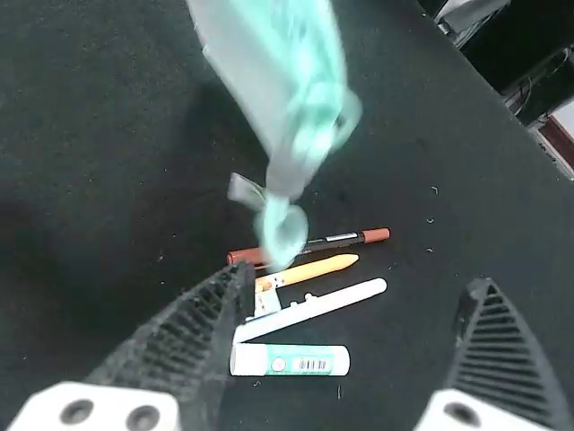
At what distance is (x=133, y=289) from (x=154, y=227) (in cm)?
4.6

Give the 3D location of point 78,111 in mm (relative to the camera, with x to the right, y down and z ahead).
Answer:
(-152, -73, 305)

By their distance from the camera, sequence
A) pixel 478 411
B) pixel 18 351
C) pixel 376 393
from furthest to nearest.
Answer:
pixel 376 393 → pixel 18 351 → pixel 478 411

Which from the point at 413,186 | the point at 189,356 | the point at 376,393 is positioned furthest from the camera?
the point at 413,186

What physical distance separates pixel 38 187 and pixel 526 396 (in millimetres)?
296

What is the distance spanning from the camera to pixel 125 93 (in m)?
0.321

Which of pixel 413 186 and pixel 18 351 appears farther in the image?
pixel 413 186

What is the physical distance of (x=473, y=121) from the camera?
0.435 m

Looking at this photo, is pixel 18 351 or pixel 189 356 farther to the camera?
pixel 18 351

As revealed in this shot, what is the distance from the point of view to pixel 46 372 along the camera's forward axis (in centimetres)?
24.3

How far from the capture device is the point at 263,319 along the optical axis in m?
0.286

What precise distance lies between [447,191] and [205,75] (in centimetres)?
24.7

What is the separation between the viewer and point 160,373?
0.086 metres

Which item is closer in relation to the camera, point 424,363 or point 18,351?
point 18,351

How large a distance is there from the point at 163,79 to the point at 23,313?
0.201 meters

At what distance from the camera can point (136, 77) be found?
329mm

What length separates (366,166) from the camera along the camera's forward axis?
0.371m

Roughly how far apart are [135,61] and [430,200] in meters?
0.285

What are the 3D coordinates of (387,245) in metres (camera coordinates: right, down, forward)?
(0.090, 0.030, 0.348)

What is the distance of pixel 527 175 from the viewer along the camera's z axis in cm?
43.1

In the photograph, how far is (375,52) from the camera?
42.6 centimetres

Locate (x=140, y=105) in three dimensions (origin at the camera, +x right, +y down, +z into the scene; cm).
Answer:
(-11.2, -8.2, 32.2)

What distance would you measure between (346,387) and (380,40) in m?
0.343
